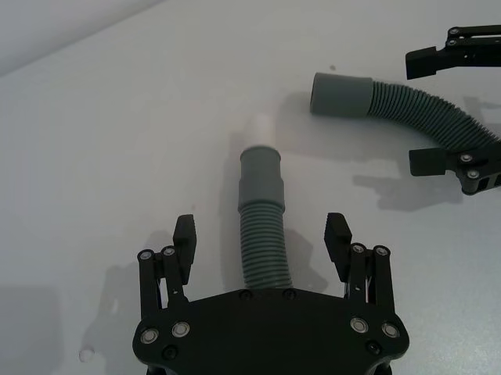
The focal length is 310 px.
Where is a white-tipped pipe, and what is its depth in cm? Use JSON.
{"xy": [264, 254], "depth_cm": 15.9}
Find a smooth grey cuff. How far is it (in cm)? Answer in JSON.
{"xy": [260, 176], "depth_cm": 17.6}
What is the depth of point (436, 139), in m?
0.22
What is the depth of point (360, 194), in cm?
20.3
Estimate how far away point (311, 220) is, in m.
0.19
